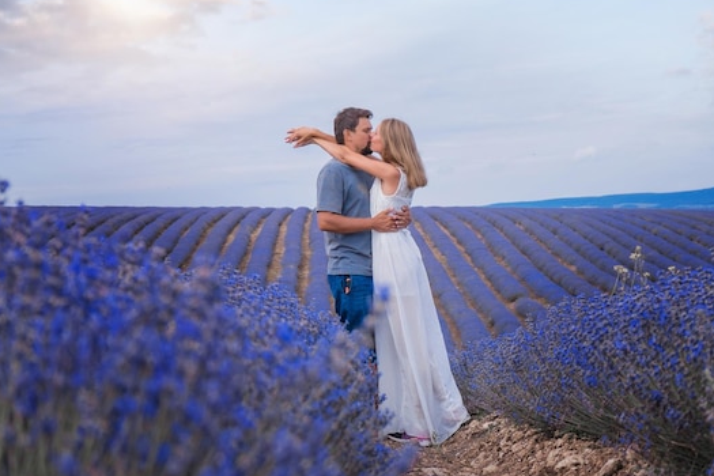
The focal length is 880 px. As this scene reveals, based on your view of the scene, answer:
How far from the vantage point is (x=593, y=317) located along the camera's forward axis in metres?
3.97

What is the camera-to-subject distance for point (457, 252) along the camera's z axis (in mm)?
14452

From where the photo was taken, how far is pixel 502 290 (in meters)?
11.9

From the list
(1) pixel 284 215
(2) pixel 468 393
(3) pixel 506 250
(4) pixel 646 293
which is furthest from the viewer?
(1) pixel 284 215

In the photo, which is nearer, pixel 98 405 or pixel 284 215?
pixel 98 405

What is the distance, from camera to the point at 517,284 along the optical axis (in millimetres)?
11947

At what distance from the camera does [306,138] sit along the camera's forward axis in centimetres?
486

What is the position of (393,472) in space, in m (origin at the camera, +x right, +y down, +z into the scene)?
(0.09, 0.55, 2.09)

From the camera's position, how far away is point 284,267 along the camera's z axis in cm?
1241

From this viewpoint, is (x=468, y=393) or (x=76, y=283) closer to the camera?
(x=76, y=283)

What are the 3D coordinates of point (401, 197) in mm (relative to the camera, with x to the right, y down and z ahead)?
(239, -213, 4684)

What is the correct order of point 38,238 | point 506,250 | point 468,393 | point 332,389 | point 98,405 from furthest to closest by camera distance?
1. point 506,250
2. point 468,393
3. point 332,389
4. point 38,238
5. point 98,405

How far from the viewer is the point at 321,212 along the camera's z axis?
4.65m

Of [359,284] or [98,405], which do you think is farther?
[359,284]

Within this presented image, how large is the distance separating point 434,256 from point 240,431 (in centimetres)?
1295

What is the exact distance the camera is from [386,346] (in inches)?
192

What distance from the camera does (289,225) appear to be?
16.9 m

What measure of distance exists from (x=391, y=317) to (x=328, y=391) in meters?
2.52

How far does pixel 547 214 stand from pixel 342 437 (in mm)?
16775

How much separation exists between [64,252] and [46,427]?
0.61m

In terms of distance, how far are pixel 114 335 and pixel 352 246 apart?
10.5 ft

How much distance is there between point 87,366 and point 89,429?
0.13 m

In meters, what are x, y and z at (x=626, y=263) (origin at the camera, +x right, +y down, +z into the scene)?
(3.88, 0.36, 12.64)
